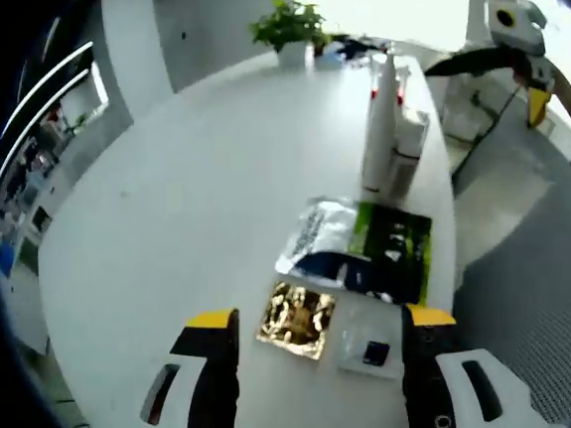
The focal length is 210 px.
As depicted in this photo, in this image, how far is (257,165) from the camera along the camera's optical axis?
333 mm

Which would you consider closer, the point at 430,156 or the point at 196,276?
the point at 196,276

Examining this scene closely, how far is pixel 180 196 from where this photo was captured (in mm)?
320

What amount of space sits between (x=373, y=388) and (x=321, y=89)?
663 millimetres

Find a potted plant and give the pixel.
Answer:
(290, 26)

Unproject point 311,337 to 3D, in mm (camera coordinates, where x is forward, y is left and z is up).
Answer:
(168, -21, -112)

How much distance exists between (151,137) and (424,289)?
74.6 cm

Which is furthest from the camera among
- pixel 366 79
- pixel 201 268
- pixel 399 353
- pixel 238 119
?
pixel 366 79

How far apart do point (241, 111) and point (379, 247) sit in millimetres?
469

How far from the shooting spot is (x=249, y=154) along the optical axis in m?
0.356

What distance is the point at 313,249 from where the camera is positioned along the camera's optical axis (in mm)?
221

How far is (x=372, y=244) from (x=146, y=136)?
722 mm

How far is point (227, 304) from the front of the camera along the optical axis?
0.200 meters

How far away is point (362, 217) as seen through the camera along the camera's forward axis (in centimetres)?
23.5

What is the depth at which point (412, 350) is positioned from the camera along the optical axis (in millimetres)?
63

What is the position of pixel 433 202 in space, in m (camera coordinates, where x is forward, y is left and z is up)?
(0.235, -0.199, 0.018)

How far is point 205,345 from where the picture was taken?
0.070 m

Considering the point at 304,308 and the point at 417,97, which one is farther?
the point at 417,97
